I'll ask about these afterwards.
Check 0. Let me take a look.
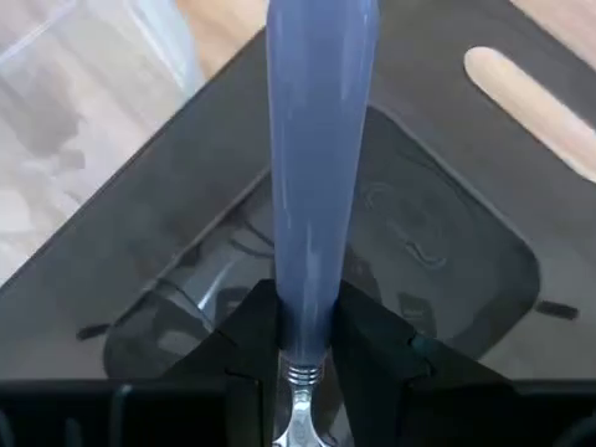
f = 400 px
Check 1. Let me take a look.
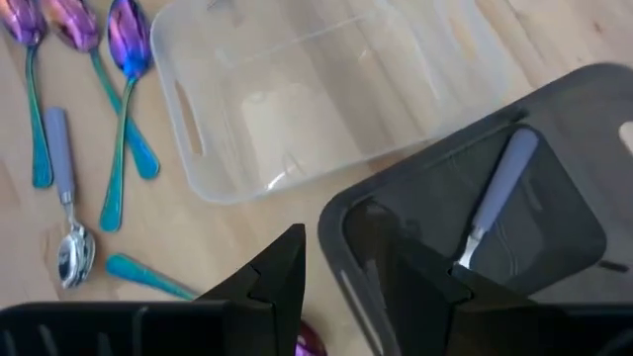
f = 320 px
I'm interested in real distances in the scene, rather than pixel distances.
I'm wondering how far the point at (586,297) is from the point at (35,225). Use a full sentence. A straight line from the point at (35,225) to the point at (586,297) would be 45.1 cm long.
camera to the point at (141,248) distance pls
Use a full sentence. Measured from the camera, the point at (141,248) is 27.5 cm away.
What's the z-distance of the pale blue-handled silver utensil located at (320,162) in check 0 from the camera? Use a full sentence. The pale blue-handled silver utensil located at (320,162) in check 0 appears at a camera distance of 7.1 cm.
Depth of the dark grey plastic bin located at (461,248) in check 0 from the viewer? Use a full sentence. The distance from the camera to the dark grey plastic bin located at (461,248) in check 0 is 17.5 cm.
